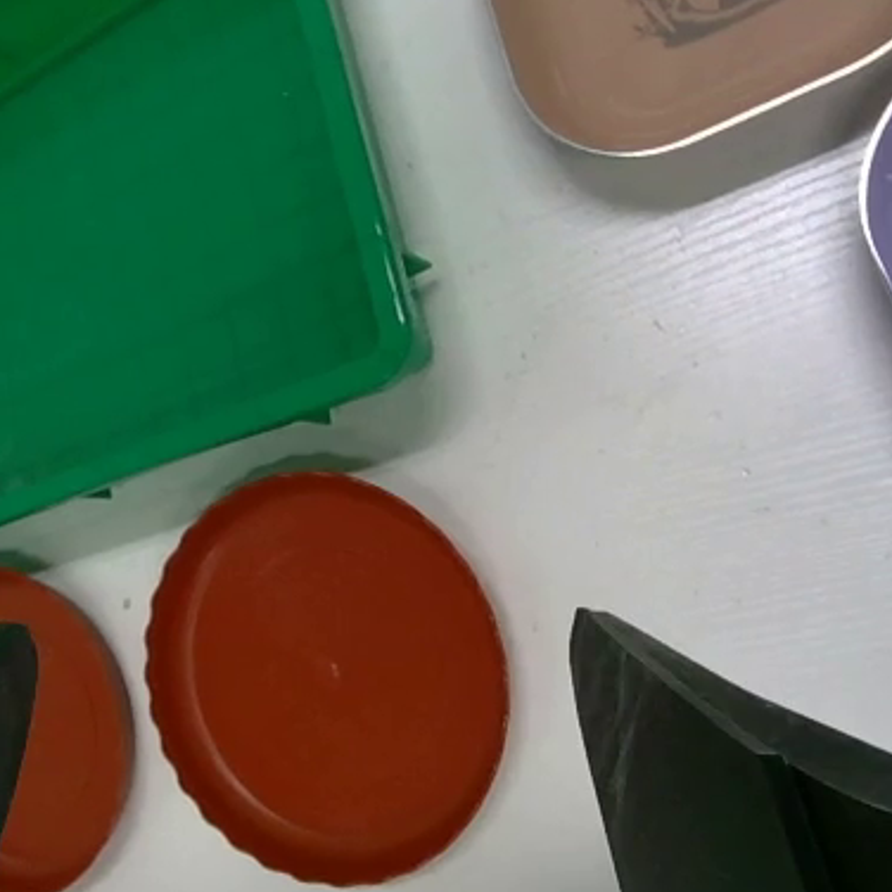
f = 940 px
**What is the fingertip distance to the round reddish-brown plate at pixel <326, 674> in inches? Just the number.**
10.2

**After going 7 inches forward, am I still short of the green plastic bin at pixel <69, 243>? Return a boolean.**
True

**Is the gripper currently to the right of the green plastic bin, so that it must move left? Return a boolean.**
True

